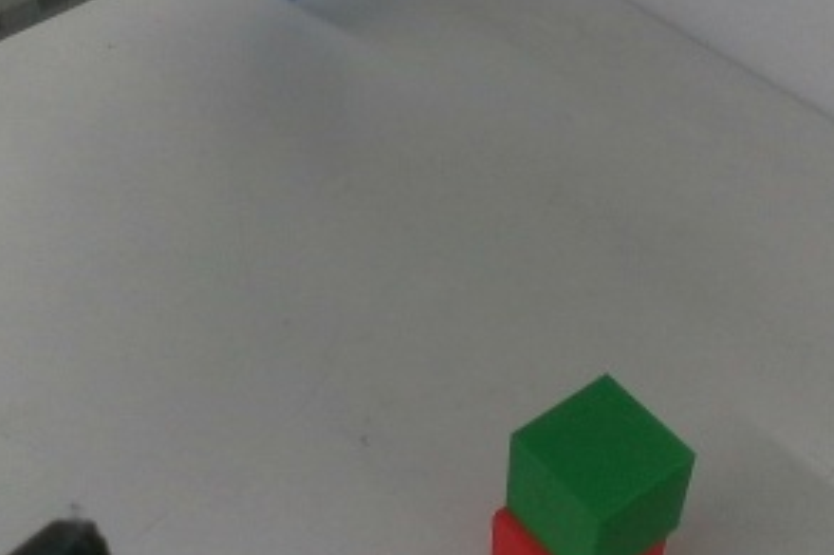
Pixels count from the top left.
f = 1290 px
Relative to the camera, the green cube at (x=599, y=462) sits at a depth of 0.468 m.
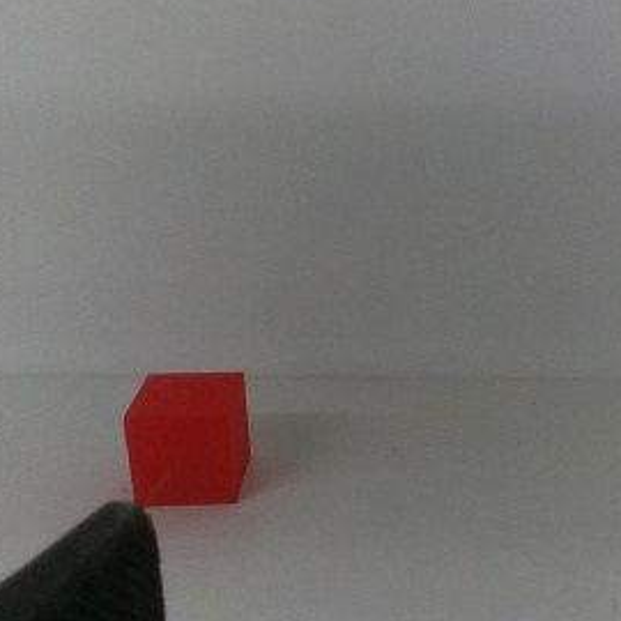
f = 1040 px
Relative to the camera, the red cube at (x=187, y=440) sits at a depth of 0.507 m.
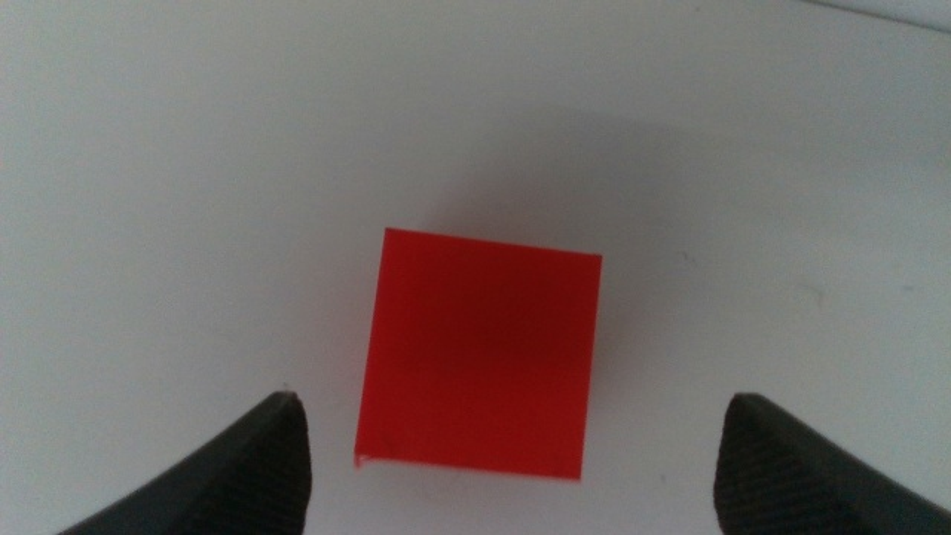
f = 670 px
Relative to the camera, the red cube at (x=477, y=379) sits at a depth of 0.152 m.
